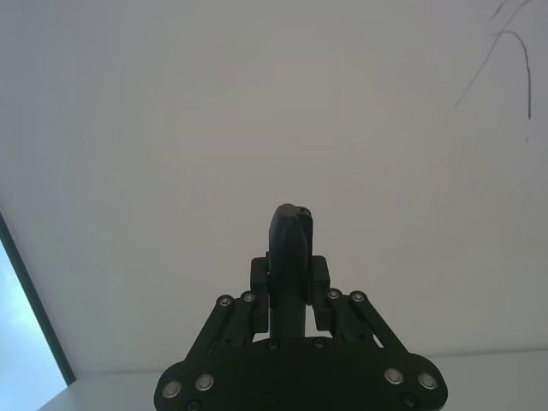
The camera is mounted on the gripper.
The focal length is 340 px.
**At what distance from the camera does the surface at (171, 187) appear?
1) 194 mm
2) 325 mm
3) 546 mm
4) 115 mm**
3

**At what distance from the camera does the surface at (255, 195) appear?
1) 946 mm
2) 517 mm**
2

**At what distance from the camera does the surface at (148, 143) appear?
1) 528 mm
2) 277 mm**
1

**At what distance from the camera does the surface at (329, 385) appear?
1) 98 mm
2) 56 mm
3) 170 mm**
1

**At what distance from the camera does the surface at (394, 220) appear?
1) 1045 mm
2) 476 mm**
2

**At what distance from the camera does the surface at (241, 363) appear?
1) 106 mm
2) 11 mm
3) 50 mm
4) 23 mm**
1

